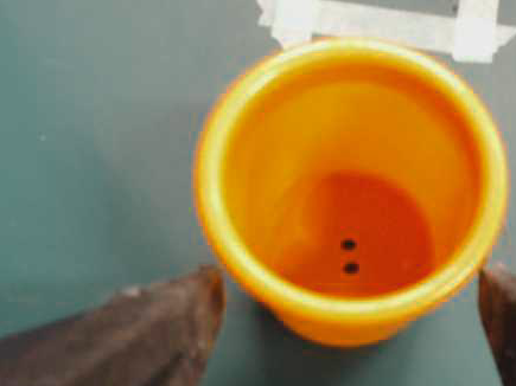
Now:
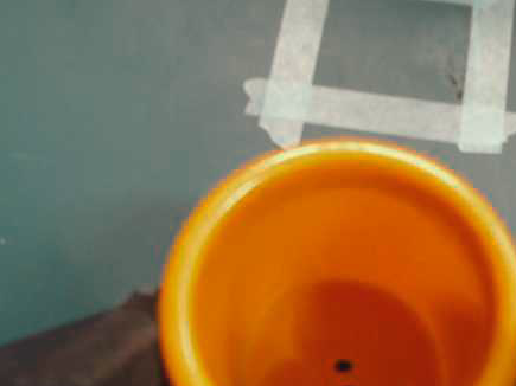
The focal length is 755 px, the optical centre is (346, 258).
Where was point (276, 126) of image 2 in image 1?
[287, 36]
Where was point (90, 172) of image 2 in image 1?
[118, 78]
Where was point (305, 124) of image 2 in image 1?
[313, 35]
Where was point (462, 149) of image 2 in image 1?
[456, 59]
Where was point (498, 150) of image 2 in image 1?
[489, 60]
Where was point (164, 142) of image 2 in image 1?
[184, 51]
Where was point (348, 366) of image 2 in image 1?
[353, 245]
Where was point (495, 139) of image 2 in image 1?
[486, 49]
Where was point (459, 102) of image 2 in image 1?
[454, 15]
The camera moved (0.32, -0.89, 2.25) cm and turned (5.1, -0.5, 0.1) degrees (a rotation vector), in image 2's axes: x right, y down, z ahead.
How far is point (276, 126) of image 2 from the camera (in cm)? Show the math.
In image 1: (287, 36)
Lens distortion: small
With the camera's turn undone = (287, 36) rotated by (-5.1, 0.5, -0.1) degrees = (295, 108)
Parallax in x = 295 - 276 = 19 px
Pixels from centre = 295 - 346 = -51 px
Depth = (focal length * move right - pixels from centre * move ahead) / parallax = (755 * 0.32 - (-51) * 2.25) / 19 = (241.6 - (-114.75)) / 19 = 356.35 / 19 = 18.8 cm
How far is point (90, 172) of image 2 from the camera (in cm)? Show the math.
In image 1: (118, 78)
Lens distortion: small
With the camera's turn undone = (118, 78) rotated by (-5.1, 0.5, -0.1) degrees = (129, 148)
Parallax in x = 129 - 90 = 39 px
Pixels from centre = 129 - 346 = -217 px
Depth = (focal length * move right - pixels from centre * move ahead) / parallax = (755 * 0.32 - (-217) * 2.25) / 39 = (241.6 - (-488.25)) / 39 = 729.85 / 39 = 18.7 cm
